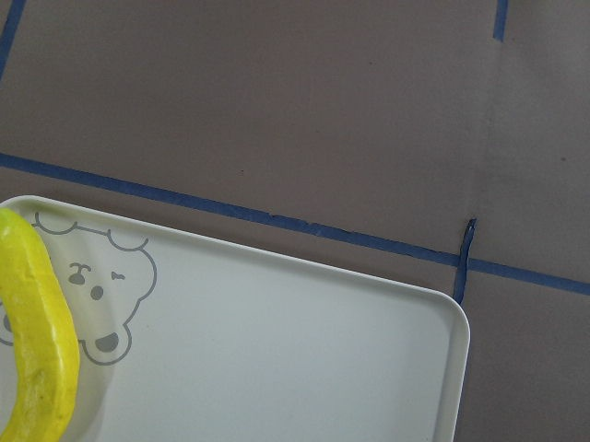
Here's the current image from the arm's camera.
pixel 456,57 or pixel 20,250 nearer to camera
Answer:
Pixel 20,250.
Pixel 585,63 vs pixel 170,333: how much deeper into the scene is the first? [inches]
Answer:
2.8 in.
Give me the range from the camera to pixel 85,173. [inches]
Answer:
I'd say 13.2 in.
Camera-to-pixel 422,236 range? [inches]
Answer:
Its depth is about 14.2 in.
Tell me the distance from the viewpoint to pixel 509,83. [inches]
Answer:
Pixel 509,83 sits about 15.2 in away.
